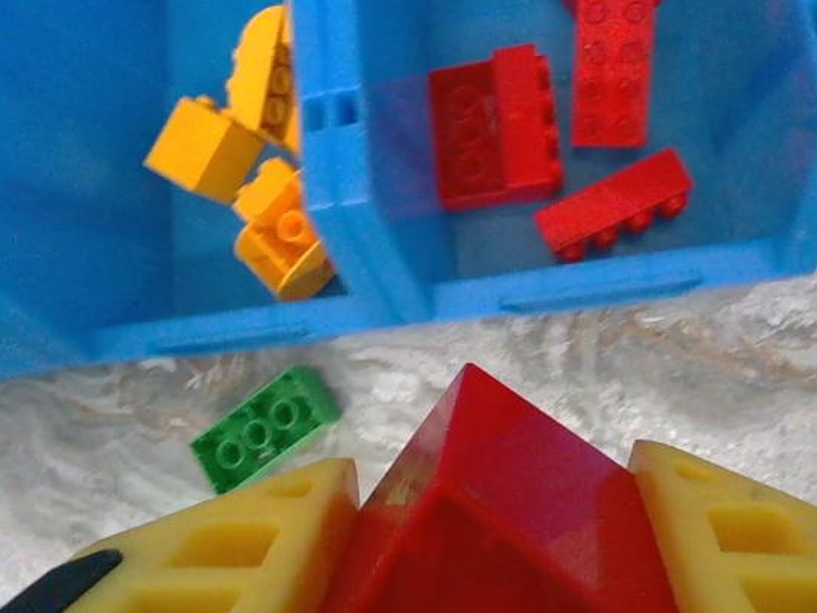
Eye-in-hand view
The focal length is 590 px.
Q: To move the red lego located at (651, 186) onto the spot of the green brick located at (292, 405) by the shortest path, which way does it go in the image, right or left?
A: Left.
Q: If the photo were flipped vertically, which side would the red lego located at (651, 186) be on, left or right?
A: Right.
